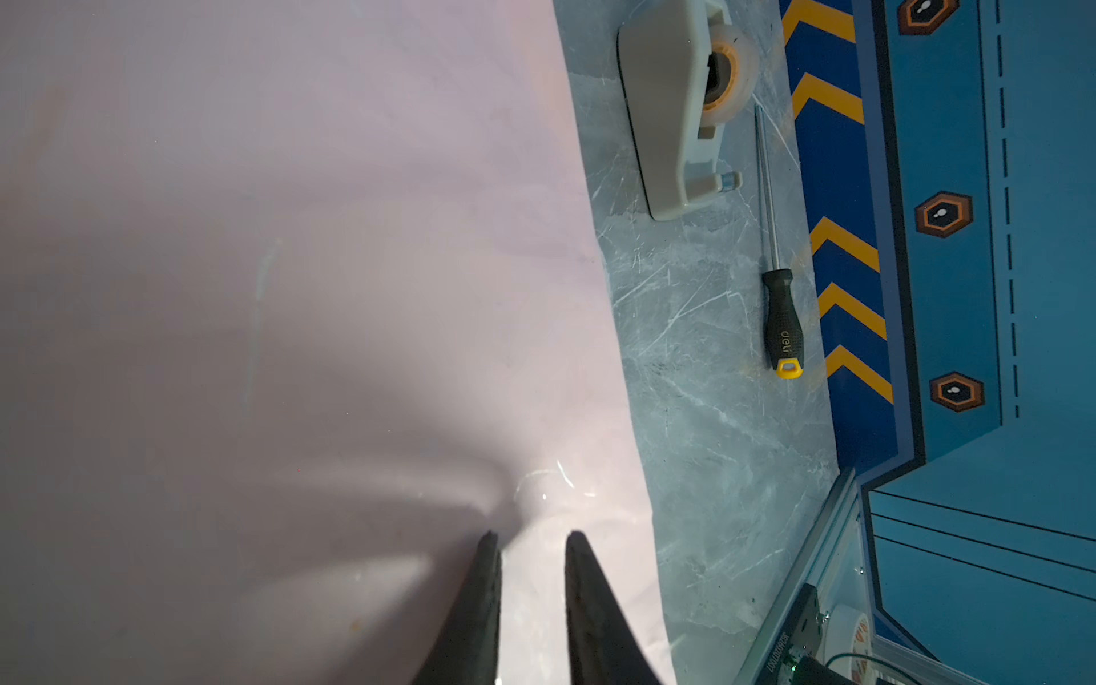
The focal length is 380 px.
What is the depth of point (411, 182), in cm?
8.4
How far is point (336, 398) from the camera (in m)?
0.074
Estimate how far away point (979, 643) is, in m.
0.514
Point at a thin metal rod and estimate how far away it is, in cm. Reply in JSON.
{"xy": [759, 115], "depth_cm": 38.2}
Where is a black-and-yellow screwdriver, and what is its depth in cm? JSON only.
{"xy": [782, 319], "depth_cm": 36.3}
